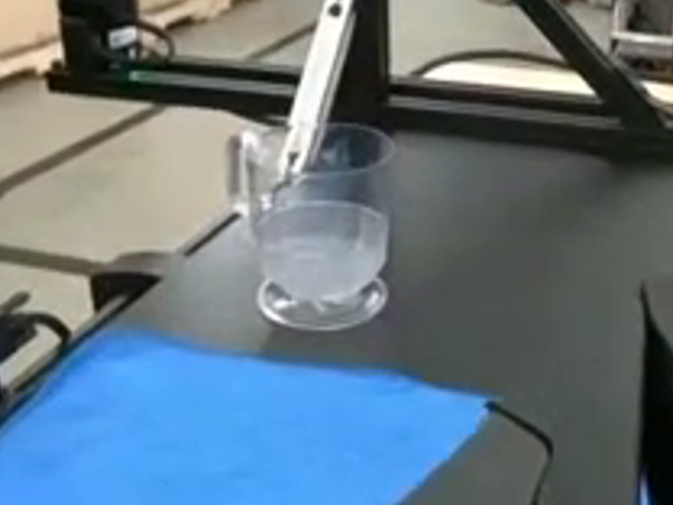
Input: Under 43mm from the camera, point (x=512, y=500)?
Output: Nope.
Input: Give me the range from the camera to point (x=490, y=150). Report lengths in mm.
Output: Approximately 742mm.
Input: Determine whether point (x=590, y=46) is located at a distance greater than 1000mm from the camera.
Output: Nope.
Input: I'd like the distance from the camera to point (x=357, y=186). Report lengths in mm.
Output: Approximately 513mm.
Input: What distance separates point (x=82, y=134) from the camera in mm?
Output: Approximately 2897mm.
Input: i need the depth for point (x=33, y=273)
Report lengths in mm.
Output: Approximately 2179mm.
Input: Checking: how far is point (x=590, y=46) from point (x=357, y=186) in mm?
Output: Approximately 281mm.
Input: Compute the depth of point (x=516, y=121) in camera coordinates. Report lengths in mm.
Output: Approximately 750mm.
